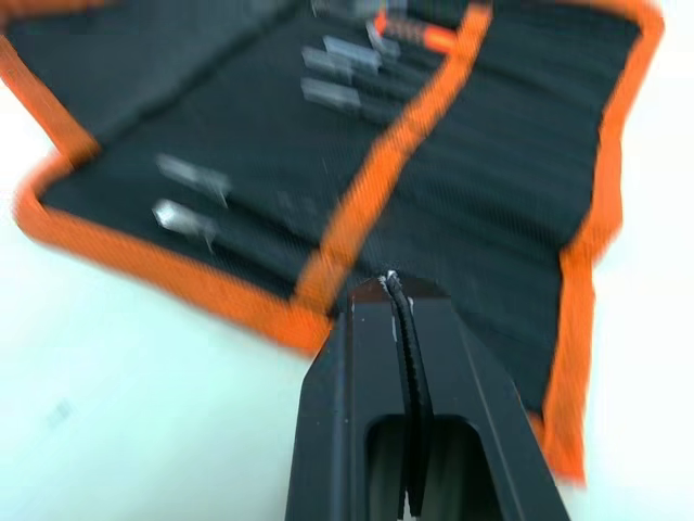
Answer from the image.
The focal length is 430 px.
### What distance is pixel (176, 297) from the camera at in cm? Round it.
11

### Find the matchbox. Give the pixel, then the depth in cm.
can't see any matchbox

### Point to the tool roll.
(358, 163)

